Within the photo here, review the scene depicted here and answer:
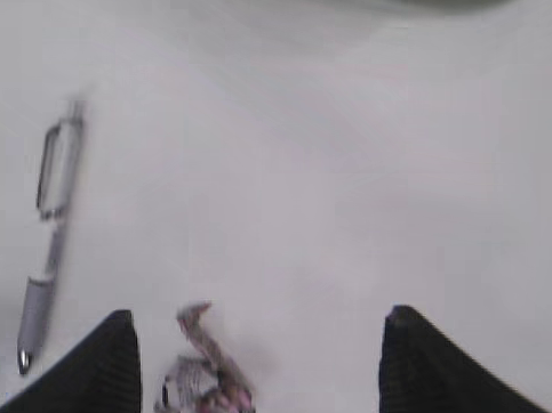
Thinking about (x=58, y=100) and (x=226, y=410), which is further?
(x=226, y=410)

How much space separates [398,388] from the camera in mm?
107

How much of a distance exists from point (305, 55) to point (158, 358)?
6.87 inches

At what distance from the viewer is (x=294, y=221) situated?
0.288 metres

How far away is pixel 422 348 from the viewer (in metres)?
0.098

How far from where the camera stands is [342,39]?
0.271m

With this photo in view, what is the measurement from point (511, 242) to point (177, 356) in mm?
187

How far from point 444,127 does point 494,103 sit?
0.027 m

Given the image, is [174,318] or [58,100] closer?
[58,100]

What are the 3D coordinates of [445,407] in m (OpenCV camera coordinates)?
(0.026, 0.031, 0.086)

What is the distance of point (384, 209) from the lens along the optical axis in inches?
11.46

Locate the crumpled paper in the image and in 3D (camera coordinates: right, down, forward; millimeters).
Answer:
(199, 382), at (-39, 90, 286)

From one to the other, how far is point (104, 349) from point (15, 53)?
209 millimetres

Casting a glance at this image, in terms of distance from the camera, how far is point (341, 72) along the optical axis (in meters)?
0.274

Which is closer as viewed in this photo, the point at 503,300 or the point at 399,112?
the point at 399,112

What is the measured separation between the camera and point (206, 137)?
0.275 m

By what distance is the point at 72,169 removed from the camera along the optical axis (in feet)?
0.884

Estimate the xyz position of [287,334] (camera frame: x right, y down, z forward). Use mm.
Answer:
(6, 69, 302)
